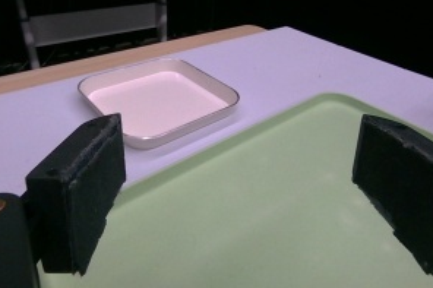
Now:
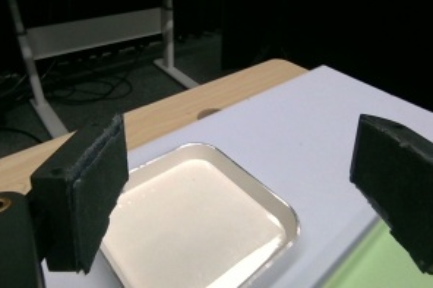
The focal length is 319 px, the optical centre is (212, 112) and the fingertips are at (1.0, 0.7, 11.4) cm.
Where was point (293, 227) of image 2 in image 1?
[234, 100]
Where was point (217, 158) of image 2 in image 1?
[184, 68]
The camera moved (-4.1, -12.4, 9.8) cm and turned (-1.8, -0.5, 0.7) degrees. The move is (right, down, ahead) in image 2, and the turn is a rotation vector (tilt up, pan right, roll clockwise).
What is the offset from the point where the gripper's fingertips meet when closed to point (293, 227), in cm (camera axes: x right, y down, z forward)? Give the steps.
Match in image 1: (234, 100)
Lens distortion: small
Corrected for the turn = (234, 100) rotated by (1.8, 0.5, -0.7) degrees = (237, 90)
Parallax in y = 90 - 227 = -137 px
Pixels from centre = 90 - 112 = -22 px
Depth = (focal length * move down - pixels from centre * move ahead) / parallax = (319 * (-12.4) - (-22) * 9.8) / (-137) = (-3955.6 - (-215.6)) / (-137) = -3740 / (-137) = 27.3 cm
Right of the camera = (x - centre x) * depth / focal length = (293 - 212) * 27.3 / 319 = 6.9 cm
Down from the camera = (y - centre y) * depth / focal length = (227 - 112) * 27.3 / 319 = 9.8 cm
Offset = (right, down, depth) - fingertips = (6.9, 9.8, 27.3) - (1.0, 0.7, 11.4) = (5.9, 9.1, 15.9) cm
Would closing now pinch that exact spot? no
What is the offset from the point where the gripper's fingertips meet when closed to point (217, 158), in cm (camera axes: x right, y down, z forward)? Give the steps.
Match in image 1: (184, 68)
Lens distortion: small
Corrected for the turn = (184, 68) rotated by (1.8, 0.5, -0.7) degrees = (186, 58)
Parallax in y = 58 - 158 = -100 px
Pixels from centre = 58 - 112 = -54 px
Depth = (focal length * move down - pixels from centre * move ahead) / parallax = (319 * (-12.4) - (-54) * 9.8) / (-100) = (-3955.6 - (-529.2)) / (-100) = -3426.4 / (-100) = 34.3 cm
Right of the camera = (x - centre x) * depth / focal length = (217 - 212) * 34.3 / 319 = 0.5 cm
Down from the camera = (y - centre y) * depth / focal length = (158 - 112) * 34.3 / 319 = 4.9 cm
Offset = (right, down, depth) - fingertips = (0.5, 4.9, 34.3) - (1.0, 0.7, 11.4) = (-0.5, 4.2, 22.9) cm
Would closing now pinch that exact spot? no
